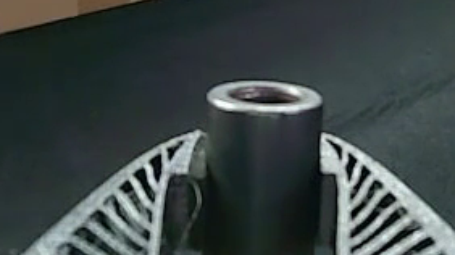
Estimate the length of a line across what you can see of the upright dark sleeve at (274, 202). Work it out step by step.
Actual size ≈ 2.0 cm
Edges: (204, 198), (318, 206)
Size in the image = sqrt((318 - 204)^2 + (206 - 198)^2) = 114 px
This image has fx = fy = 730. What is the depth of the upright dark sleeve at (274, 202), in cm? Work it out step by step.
Distance from the camera = focal length * actual size / size in the image = 730 * 2.0 / 114 = 12.8 cm
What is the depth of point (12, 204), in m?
0.40
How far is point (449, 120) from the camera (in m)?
0.50
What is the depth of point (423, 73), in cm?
53.8
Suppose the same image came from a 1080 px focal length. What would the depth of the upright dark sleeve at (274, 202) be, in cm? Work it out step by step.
Distance from the camera = focal length * actual size / size in the image = 1080 * 2.0 / 114 = 18.9 cm
